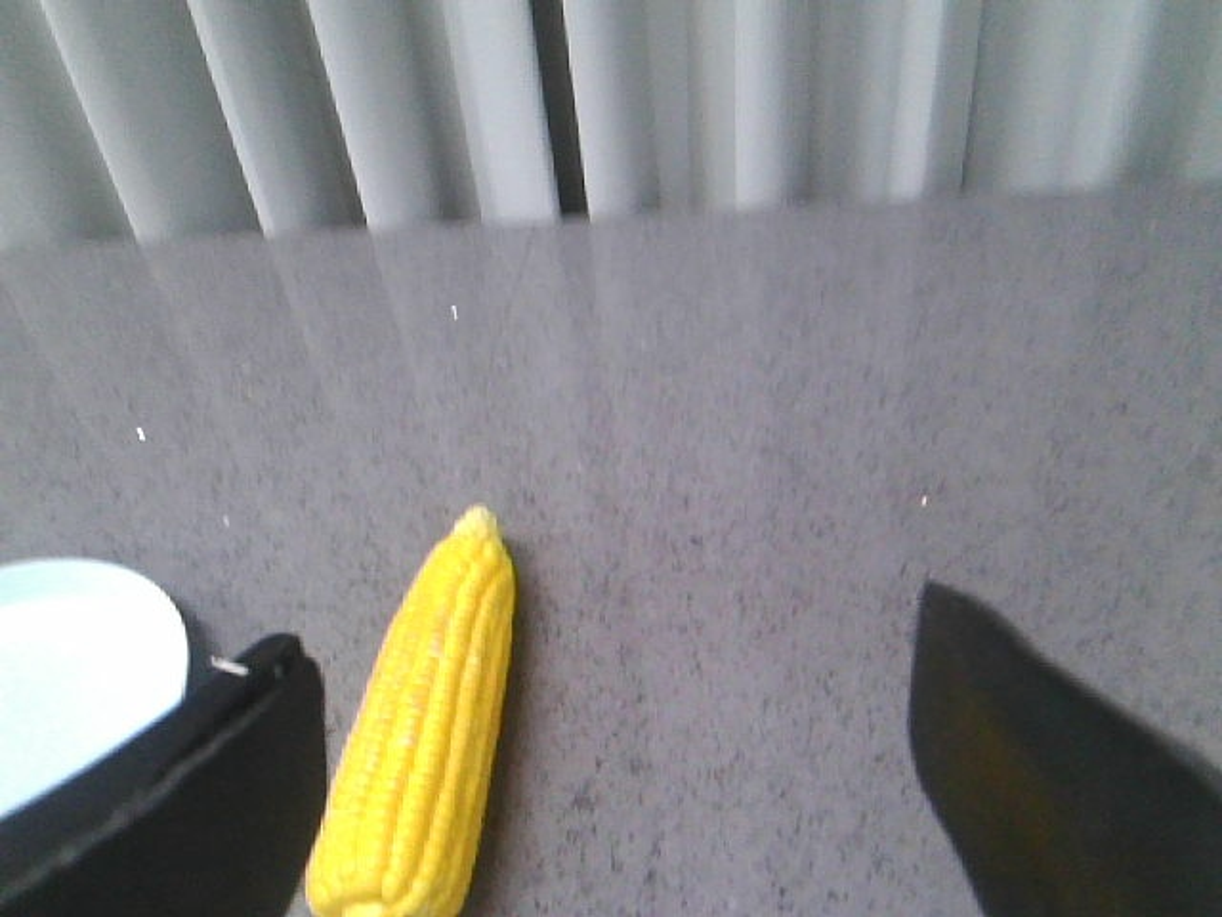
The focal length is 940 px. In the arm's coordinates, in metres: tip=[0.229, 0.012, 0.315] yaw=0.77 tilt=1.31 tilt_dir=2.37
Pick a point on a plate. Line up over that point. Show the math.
Plate: at (96, 658)
Going straight down, the gripper lands: below the image
Gap right in the image ≈ -0.246 m
Gap up in the image ≈ 0.194 m
Image right, in the arm's axes = (cos(yaw), sin(yaw)) = (cos(0.77), sin(0.77)) = (0.718, 0.696)
Image up, in the arm's axes = (-sin(yaw), cos(yaw)) = (-0.696, 0.718)
Move = gap right × image right + gap up × image up = -0.246 × (0.718, 0.696) + 0.194 × (-0.696, 0.718) = (-0.312, -0.032) m
New position = tip + move = (0.229, 0.012) + (-0.312, -0.032) = (-0.083, -0.020) m
Distance to move = √((-0.312)² + (-0.032)²) = 0.314 m
Already lined up (within 0.02 m)? 0.314 ≥ 0.02, so no
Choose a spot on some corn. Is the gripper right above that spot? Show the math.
Corn: at (396, 841)
Going straight down, the gripper lands: below the image
Gap right in the image ≈ -0.085 m
Gap up in the image ≈ 0.079 m
Image right, in the arm's axes = (cos(yaw), sin(yaw)) = (cos(0.77), sin(0.77)) = (0.718, 0.696)
Image up, in the arm's axes = (-sin(yaw), cos(yaw)) = (-0.696, 0.718)
Move = gap right × image right + gap up × image up = -0.085 × (0.718, 0.696) + 0.079 × (-0.696, 0.718) = (-0.116, -0.002) m
New position = tip + move = (0.229, 0.012) + (-0.116, -0.002) = (0.113, 0.010) m
Distance to move = √((-0.116)² + (-0.002)²) = 0.116 m
Lined up (within 0.02 m)? 0.116 ≥ 0.02, so no
